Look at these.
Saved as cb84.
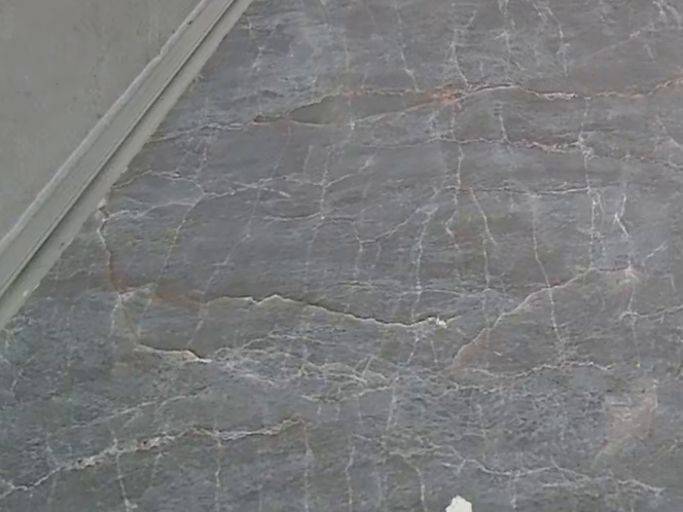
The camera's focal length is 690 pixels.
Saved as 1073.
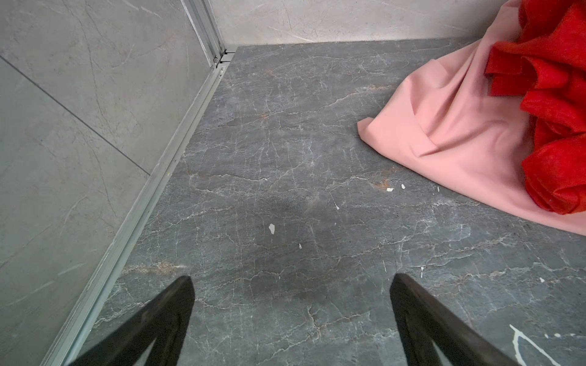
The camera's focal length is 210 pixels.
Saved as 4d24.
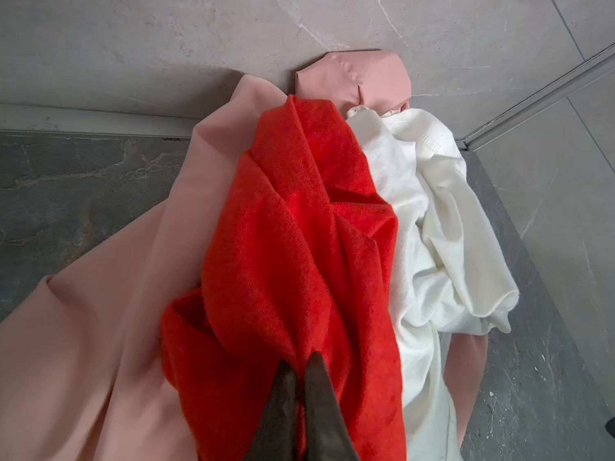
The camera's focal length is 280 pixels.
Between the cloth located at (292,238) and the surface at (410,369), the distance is 0.118m.
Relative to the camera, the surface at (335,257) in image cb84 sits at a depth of 0.231m.
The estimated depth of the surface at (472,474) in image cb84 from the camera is 0.169m.
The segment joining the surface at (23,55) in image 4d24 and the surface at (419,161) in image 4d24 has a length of 0.294m.
